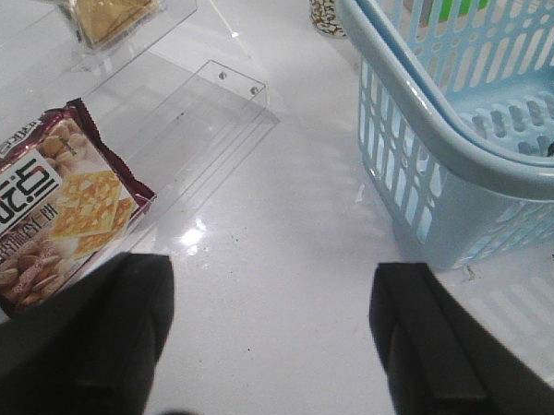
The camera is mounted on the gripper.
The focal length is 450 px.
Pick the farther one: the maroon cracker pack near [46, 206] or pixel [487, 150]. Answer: the maroon cracker pack near [46, 206]
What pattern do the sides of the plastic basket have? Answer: The sides have rows of small slot-like holes.
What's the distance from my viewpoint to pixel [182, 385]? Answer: 35.5 cm
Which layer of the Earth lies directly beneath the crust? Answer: The mantle
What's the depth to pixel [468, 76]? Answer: 45.5 cm
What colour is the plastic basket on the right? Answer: Light blue
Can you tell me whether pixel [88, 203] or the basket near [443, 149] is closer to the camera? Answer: the basket near [443, 149]
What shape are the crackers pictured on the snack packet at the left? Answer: Roughly square
